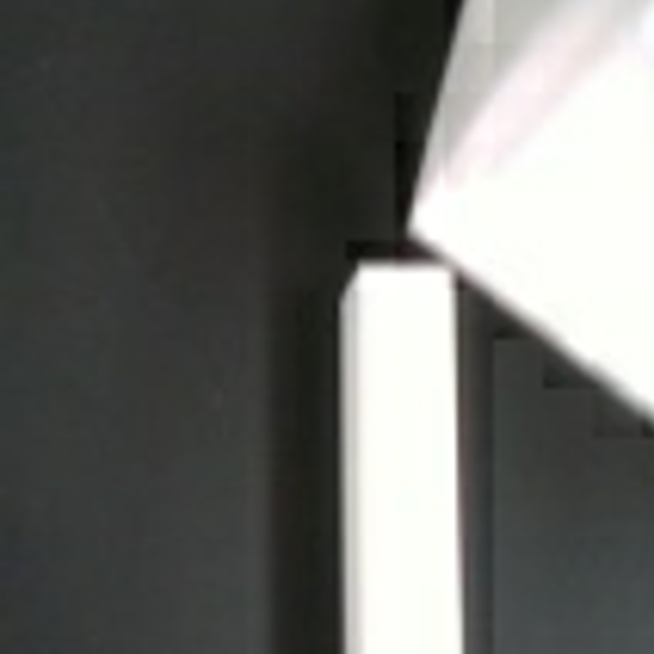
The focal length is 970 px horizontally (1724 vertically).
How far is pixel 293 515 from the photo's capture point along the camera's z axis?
240 millimetres

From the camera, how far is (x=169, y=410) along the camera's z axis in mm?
239

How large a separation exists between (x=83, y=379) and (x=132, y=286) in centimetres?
1.8

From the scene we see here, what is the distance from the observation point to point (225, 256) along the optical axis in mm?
243

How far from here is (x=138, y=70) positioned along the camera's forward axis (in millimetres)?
244

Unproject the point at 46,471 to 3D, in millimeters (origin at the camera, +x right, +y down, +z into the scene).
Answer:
(-69, 20, 234)

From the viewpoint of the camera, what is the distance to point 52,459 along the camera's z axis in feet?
0.769

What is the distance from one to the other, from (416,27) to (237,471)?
7.9 cm

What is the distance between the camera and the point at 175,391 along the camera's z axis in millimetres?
239

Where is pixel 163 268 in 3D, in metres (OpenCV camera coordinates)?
(-0.041, -0.008, 0.241)

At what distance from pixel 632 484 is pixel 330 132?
88 mm

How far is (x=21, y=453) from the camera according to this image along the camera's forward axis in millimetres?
233

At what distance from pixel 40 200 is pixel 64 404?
3.0 cm

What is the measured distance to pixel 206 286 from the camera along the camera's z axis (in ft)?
0.793

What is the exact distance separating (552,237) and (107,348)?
0.368 ft

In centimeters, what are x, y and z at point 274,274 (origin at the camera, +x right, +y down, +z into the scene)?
(-1.3, -0.7, 24.4)

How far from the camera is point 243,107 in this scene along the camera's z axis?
0.246 metres

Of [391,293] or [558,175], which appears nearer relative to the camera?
[391,293]

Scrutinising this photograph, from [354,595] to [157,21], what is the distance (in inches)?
3.72

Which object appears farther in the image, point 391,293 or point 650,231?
point 650,231
